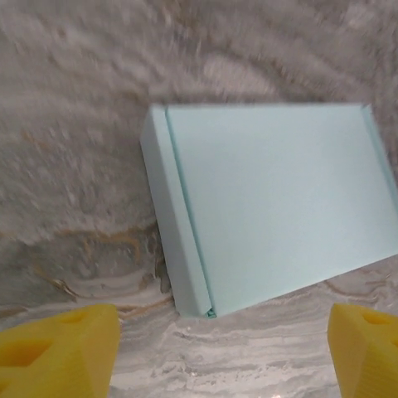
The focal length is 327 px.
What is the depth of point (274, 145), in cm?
18.0
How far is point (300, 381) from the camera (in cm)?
20.0
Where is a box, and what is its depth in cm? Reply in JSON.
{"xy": [281, 199], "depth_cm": 17.3}
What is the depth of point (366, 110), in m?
0.224
